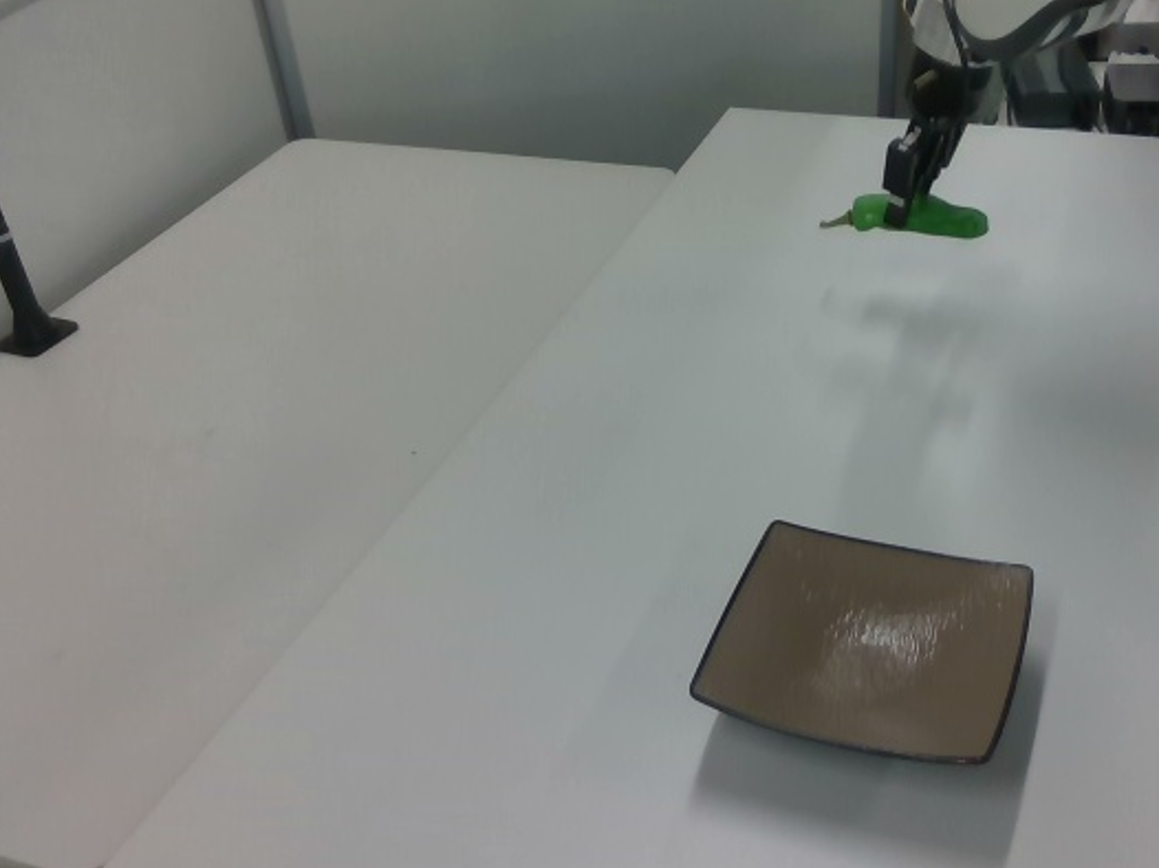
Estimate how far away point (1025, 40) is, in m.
1.092
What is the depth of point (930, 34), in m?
1.237
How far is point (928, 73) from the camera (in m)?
1.263
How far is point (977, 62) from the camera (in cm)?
123.8
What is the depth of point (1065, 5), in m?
1.057
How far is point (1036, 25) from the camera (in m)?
1.078
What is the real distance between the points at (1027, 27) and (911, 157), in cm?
21.6
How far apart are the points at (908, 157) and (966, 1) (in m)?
0.203
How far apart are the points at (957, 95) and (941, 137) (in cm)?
5.0
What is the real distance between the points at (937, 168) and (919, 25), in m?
0.163
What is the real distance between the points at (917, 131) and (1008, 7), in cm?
22.5
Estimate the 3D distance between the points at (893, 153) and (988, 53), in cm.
18.0
